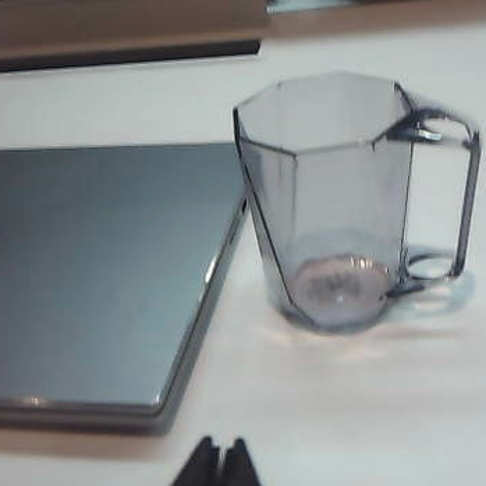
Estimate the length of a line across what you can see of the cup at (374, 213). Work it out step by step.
Real span ≈ 11.2 cm
Edge pixels: (343, 73), (393, 300)
Apparent span = √((393 − 343)² + (300 − 73)²) = 232 px
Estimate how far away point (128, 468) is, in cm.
25.9
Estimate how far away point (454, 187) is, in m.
0.402
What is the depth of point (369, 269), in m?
0.289
